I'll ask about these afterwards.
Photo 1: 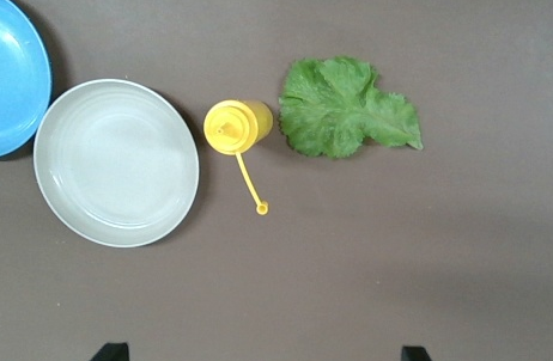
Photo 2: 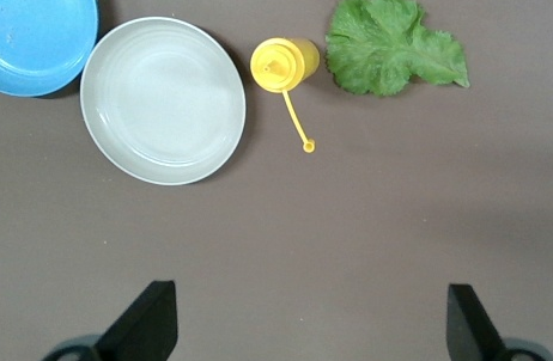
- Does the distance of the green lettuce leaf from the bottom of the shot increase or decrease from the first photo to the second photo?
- Increase.
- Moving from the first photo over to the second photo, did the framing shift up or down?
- Down.
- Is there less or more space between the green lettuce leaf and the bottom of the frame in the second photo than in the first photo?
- More.
